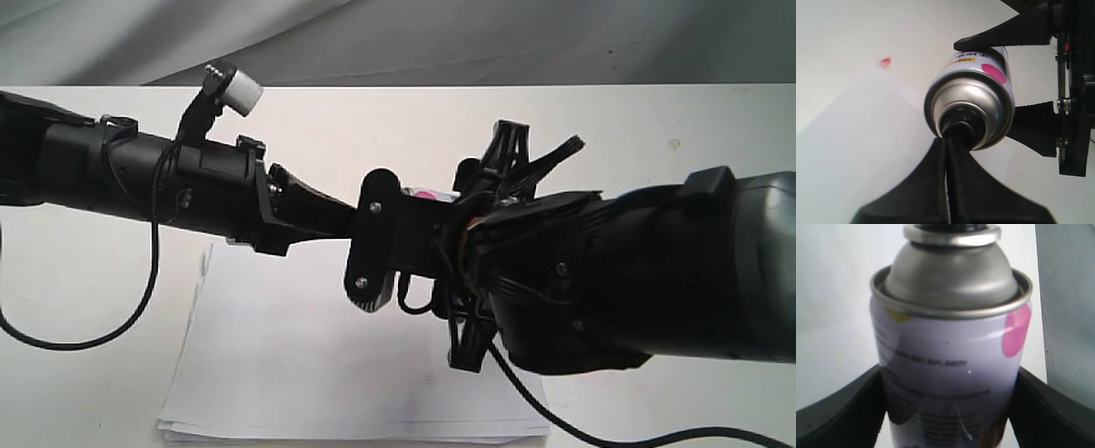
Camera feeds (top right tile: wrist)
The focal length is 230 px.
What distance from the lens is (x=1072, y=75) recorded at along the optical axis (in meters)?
0.163

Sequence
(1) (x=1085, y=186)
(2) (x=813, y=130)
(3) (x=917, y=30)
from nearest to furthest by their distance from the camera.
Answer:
(2) (x=813, y=130) < (1) (x=1085, y=186) < (3) (x=917, y=30)

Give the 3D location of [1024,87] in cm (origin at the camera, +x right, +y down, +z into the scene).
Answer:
(15.6, -2.9, 45.4)

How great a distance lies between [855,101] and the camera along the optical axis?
0.914ft

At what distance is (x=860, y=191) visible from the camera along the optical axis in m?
0.222

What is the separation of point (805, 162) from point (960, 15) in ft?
1.411

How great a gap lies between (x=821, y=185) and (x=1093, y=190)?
1.240 ft

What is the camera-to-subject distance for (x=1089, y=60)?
14.2 cm

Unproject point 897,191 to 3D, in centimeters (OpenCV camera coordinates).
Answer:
(-1.4, 2.6, 6.7)

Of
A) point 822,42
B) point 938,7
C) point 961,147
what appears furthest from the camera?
point 938,7

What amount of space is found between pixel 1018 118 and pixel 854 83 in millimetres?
207

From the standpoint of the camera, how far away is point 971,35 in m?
0.489

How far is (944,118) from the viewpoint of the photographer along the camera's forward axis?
5.36 inches

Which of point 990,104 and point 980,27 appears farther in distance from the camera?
point 980,27

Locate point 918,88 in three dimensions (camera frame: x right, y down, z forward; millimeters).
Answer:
(-39, -19, 334)

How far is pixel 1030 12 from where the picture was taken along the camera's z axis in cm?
15.3

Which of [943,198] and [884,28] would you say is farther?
[884,28]

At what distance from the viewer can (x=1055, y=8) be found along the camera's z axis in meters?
0.152

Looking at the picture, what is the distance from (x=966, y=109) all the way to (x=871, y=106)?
0.180 m

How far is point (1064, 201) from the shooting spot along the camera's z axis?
1.051 ft

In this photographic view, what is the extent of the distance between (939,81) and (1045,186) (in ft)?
0.868

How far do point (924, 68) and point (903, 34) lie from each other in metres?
0.078

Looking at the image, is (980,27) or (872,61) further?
(980,27)
